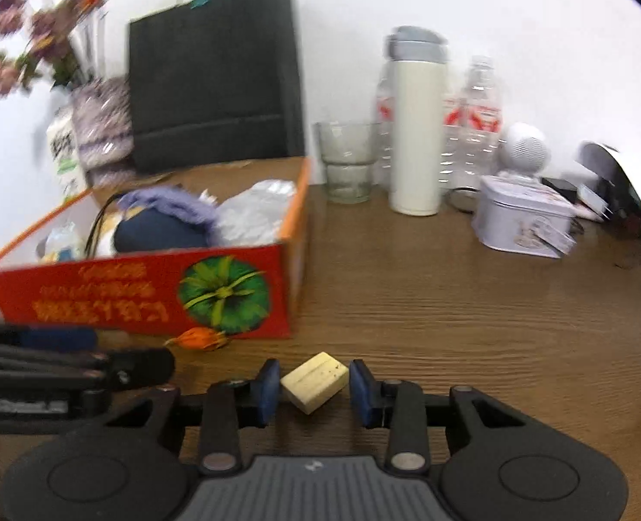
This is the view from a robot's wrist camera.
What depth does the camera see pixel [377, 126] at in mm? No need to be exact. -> Approximately 406 mm
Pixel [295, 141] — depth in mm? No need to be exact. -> Approximately 401 mm
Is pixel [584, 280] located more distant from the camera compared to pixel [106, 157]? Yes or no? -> No
